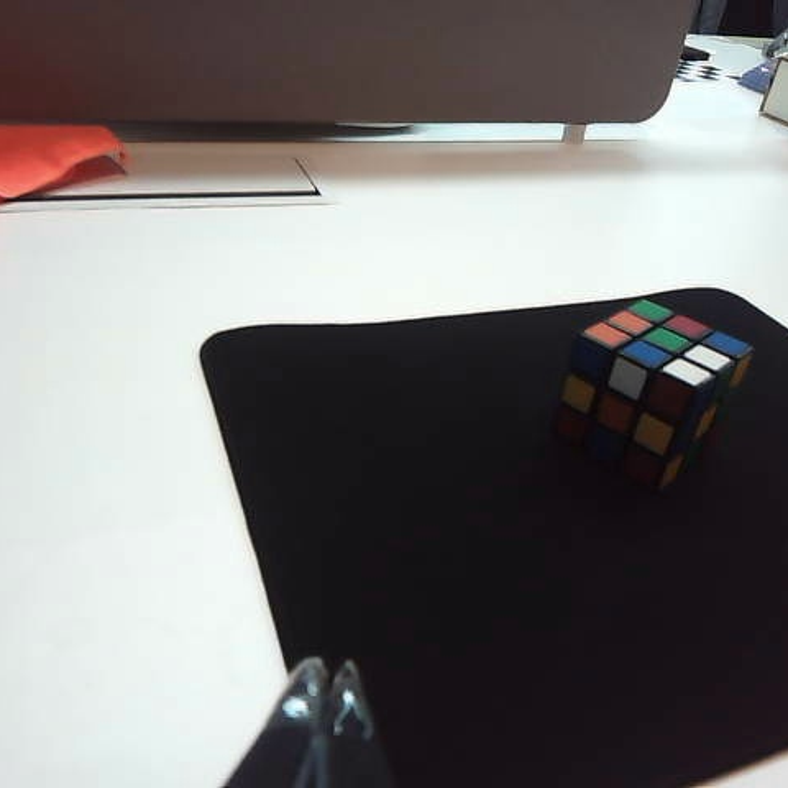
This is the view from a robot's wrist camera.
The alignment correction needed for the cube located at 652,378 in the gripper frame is 0.111 m right and 0.064 m down.
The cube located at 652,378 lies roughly 0.246 m from the fingertips.
